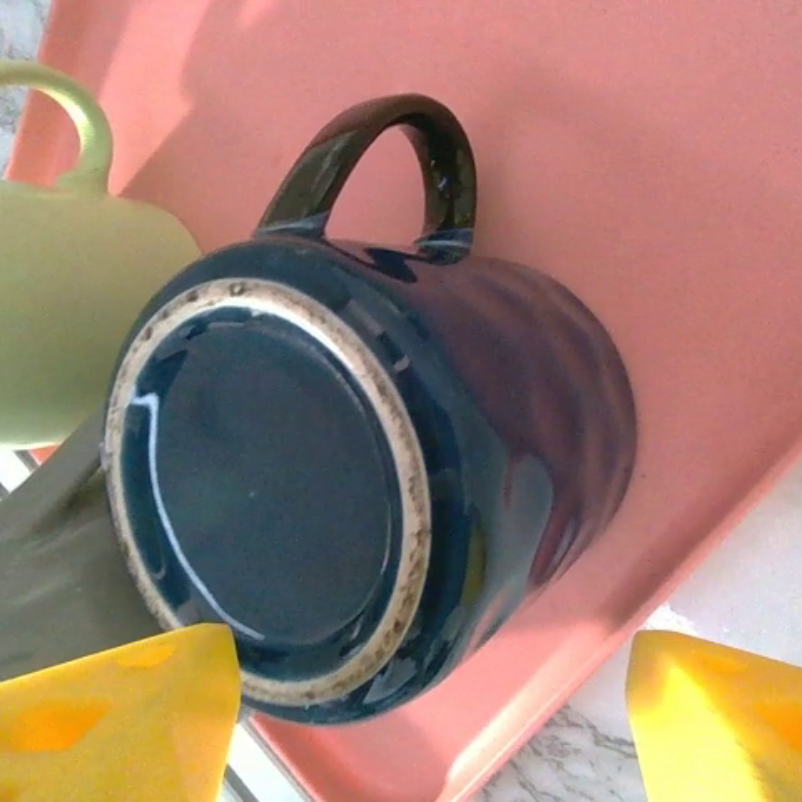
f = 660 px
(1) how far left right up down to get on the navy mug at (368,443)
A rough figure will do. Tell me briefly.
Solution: Slide 0 inches left and 1 inch up.
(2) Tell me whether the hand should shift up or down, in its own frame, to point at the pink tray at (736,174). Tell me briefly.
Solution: Go up.
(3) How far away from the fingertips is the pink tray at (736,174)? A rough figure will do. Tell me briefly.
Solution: 5 inches, roughly.
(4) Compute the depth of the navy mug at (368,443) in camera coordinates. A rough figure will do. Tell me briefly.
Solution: Depth: 4 inches.
